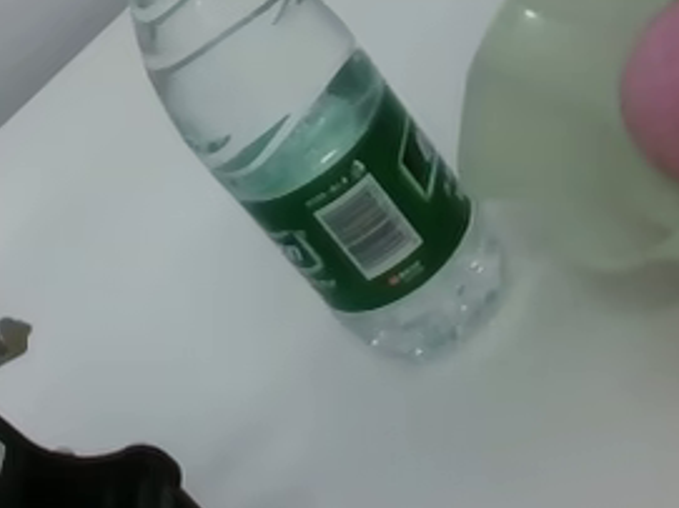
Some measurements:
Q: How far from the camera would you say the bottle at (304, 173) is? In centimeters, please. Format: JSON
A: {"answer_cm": 44.5}
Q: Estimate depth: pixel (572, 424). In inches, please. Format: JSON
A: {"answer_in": 17.1}
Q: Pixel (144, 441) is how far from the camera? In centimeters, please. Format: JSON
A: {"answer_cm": 55.2}
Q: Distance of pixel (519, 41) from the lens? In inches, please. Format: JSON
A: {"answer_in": 19.5}
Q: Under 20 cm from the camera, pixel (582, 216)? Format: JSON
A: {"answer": false}
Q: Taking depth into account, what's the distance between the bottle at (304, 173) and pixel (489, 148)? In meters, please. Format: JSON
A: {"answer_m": 0.060}
